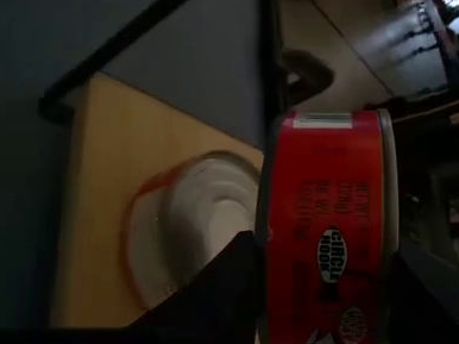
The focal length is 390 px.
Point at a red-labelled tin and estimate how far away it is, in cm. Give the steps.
Location: (328, 198)
Opposite edges: (261, 242), (397, 242)
Size in pixels = 397 - 261 = 136 px
Actual size ≈ 3.2 cm
Distance from the camera = focal length × actual size / size in pixels = 390 × 3.2 / 136 = 9.2 cm
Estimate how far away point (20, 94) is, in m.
0.195
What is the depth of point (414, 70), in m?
3.652
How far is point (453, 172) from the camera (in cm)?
230.4
